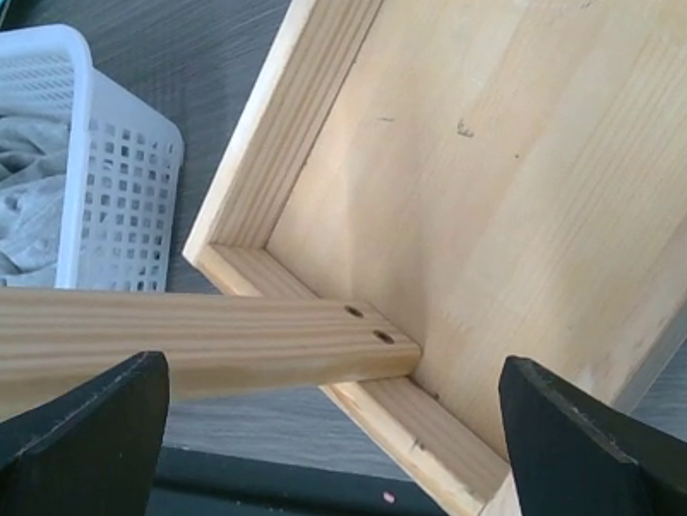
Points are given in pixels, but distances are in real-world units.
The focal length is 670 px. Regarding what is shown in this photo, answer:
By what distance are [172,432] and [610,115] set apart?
1.147ft

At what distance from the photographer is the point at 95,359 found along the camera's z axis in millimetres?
201

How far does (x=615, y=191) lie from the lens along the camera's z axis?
29.2cm

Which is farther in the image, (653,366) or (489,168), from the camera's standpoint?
(489,168)

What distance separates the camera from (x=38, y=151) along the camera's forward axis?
20.98 inches

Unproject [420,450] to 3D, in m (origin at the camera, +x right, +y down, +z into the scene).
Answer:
(0.033, 0.083, 0.288)

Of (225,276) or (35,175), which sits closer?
(225,276)

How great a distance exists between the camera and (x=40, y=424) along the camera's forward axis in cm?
9.7

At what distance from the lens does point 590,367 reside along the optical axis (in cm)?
24.8

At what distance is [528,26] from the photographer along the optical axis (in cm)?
32.2

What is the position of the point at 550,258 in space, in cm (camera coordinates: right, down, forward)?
(9.5, 0.0, 30.8)

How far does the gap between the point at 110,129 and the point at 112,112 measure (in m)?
0.010

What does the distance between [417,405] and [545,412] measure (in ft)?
0.687

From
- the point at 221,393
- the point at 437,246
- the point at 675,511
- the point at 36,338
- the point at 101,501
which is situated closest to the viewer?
the point at 675,511

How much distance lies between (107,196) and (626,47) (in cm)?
28.5

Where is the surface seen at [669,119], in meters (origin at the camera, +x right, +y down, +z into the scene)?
(0.136, -0.058, 0.281)

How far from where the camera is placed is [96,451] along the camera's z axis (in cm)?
10.6

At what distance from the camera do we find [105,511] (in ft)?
0.360

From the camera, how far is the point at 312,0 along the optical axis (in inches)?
13.49

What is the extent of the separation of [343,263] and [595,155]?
14.6 centimetres

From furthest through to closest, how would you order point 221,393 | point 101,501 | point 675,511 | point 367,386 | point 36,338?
point 367,386 → point 221,393 → point 36,338 → point 101,501 → point 675,511

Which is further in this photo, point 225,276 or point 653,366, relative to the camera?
point 225,276

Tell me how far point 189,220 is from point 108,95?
0.106m
